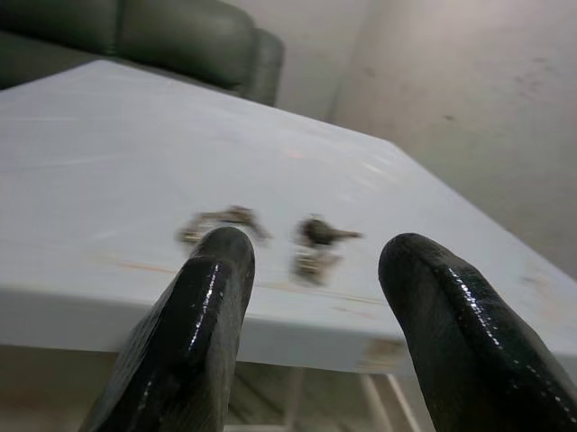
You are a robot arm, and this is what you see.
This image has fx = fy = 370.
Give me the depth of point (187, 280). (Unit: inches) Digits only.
2.8
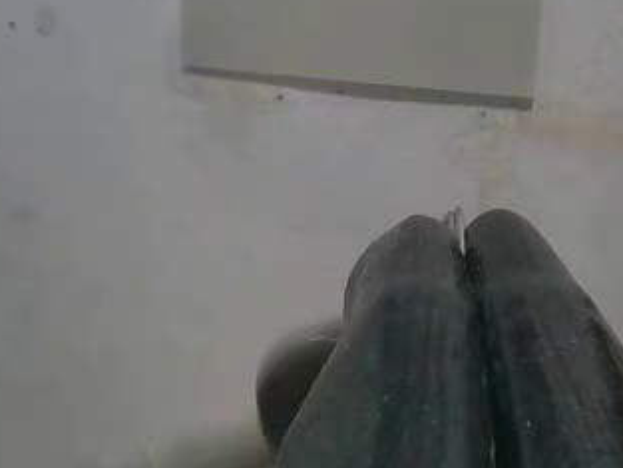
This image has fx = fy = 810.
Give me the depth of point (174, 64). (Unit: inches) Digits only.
26.6
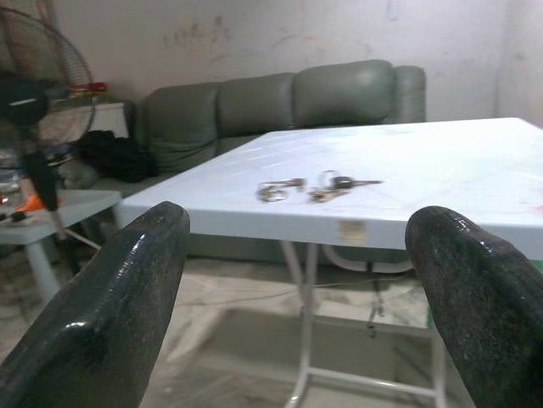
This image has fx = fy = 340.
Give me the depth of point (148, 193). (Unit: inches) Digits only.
23.7
